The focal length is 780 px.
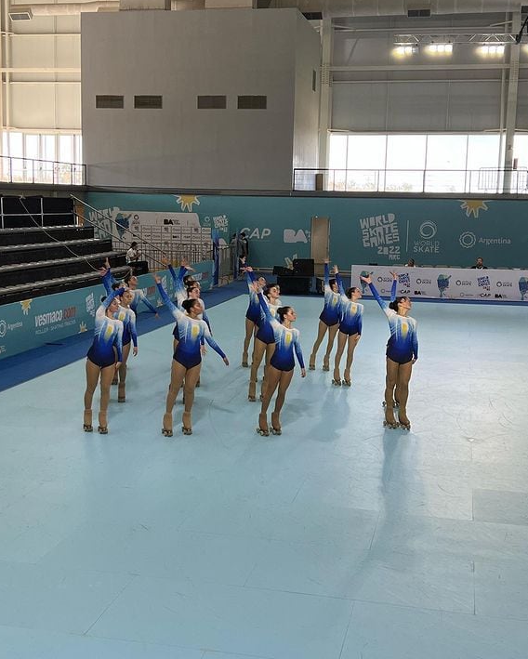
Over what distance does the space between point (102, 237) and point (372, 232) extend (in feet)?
36.4

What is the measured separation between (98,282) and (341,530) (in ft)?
53.5

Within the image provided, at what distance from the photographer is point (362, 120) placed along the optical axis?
3890 centimetres

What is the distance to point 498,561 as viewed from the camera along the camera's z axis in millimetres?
7531

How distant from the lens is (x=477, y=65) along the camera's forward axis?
1449 inches

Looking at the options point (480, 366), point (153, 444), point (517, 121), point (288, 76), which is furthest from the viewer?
point (517, 121)

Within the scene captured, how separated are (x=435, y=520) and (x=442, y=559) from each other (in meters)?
1.02

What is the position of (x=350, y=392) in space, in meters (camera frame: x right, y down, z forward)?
(1.61, 1.17, 14.39)

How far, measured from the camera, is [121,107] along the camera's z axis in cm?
3269

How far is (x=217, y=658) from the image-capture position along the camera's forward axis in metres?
5.78

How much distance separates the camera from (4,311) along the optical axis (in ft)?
52.3

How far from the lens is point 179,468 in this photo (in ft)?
32.7

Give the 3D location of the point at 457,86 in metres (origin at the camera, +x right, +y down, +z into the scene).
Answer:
(9.46, -11.84, 37.78)

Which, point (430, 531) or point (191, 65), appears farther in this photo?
point (191, 65)

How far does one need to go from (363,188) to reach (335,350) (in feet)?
58.2

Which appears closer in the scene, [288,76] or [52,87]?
[288,76]

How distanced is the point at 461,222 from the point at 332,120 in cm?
1080

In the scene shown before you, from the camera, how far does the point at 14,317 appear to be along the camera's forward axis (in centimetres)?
1637

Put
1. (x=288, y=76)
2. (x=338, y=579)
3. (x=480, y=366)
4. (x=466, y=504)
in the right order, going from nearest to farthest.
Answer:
(x=338, y=579) → (x=466, y=504) → (x=480, y=366) → (x=288, y=76)

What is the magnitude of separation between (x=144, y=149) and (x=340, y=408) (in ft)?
74.2

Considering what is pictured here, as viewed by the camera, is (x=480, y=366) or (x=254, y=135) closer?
(x=480, y=366)

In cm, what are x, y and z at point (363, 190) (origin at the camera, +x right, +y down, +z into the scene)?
(439, -613, 3409)

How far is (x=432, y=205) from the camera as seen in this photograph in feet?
104
